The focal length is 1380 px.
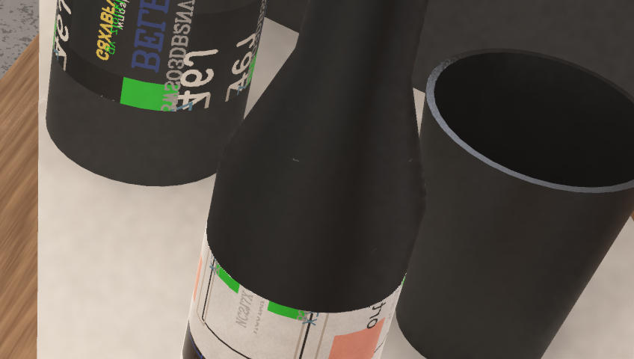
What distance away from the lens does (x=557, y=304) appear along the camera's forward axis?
1.699 ft

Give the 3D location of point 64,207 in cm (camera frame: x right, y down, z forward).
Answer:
(-10.5, 1.2, 57.5)

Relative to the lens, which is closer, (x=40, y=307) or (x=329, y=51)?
(x=329, y=51)

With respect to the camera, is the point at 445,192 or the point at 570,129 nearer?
the point at 445,192

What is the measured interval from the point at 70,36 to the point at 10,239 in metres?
0.088

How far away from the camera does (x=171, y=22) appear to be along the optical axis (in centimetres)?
54.9

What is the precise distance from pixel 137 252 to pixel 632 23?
248 millimetres

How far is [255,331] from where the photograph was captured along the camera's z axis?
0.389 m

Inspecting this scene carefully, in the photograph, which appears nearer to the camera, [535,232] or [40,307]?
[535,232]

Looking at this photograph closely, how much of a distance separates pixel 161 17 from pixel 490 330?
0.177 metres

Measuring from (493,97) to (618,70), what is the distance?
0.121 m

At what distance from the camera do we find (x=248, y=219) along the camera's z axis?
372mm

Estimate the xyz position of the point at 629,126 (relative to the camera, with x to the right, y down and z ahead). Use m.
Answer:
(0.119, -0.020, 0.528)

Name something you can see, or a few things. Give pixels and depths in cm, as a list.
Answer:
- cup (503, 221): 48.5 cm

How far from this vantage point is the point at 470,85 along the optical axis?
0.538 metres

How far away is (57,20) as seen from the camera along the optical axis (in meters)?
0.583

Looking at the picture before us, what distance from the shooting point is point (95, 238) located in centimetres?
56.3

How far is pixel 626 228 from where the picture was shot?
0.644 meters
